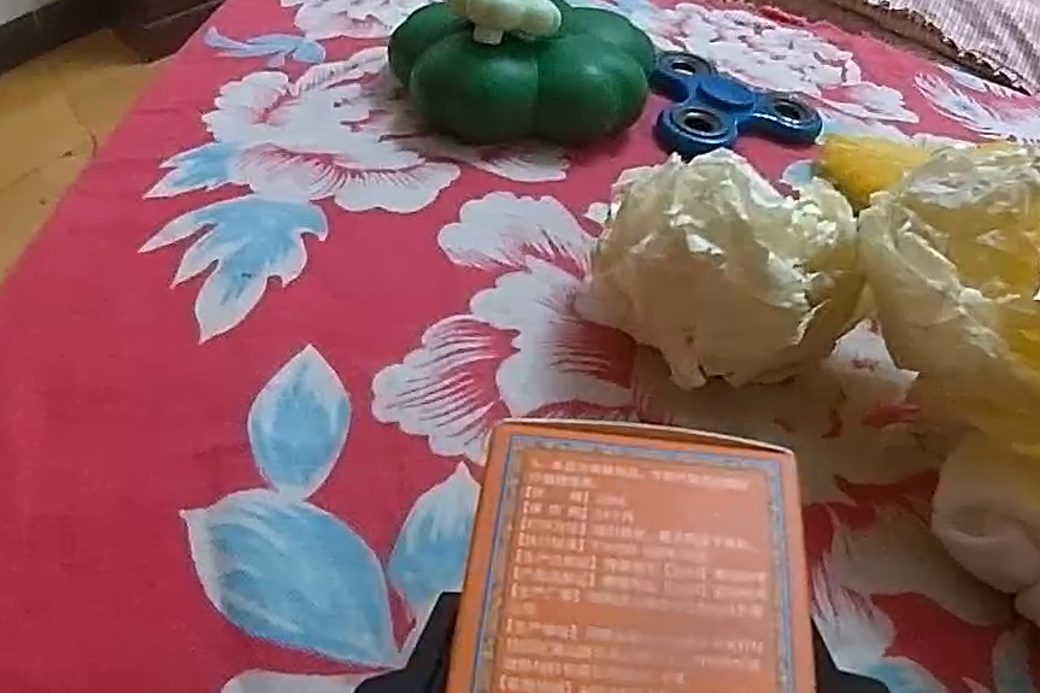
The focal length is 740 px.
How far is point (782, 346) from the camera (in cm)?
15.8
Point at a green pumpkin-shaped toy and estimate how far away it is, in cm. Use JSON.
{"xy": [493, 63], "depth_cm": 20.8}
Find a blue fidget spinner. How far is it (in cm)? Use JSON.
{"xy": [714, 106], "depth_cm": 25.5}
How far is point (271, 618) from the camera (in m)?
0.123
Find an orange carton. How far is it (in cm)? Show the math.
Pixel: (634, 623)
Endpoints: (457, 617), (810, 636)
Size in pixels = √((810 - 457)² + (636 - 617)²) = 354 px
Physical size ≈ 4.3 cm
Depth = focal length · physical size / size in pixels = 740 · 4.3 / 354 = 9.0 cm
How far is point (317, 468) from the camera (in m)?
0.143
